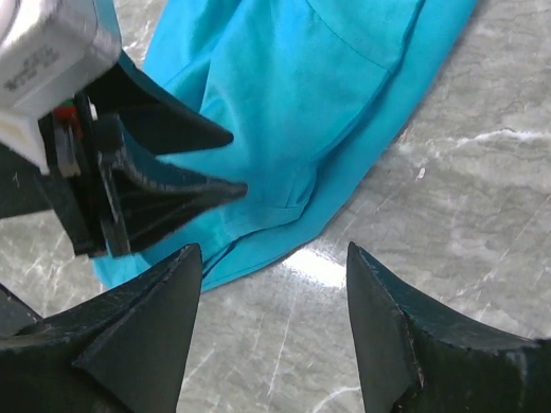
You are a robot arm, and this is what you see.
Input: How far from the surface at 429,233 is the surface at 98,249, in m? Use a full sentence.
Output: The straight-line distance between the surface at 98,249 and the surface at 429,233 is 0.199 meters.
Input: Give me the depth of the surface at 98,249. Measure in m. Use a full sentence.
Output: The surface at 98,249 sits 0.218 meters from the camera.
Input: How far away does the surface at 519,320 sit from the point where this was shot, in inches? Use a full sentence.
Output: Measured from the camera, the surface at 519,320 is 9.6 inches away.
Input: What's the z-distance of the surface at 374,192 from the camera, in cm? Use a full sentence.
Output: The surface at 374,192 appears at a camera distance of 28.7 centimeters.
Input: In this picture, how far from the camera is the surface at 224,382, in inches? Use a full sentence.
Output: The camera sees the surface at 224,382 at a depth of 13.7 inches.
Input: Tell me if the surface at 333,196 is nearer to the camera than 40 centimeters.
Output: yes
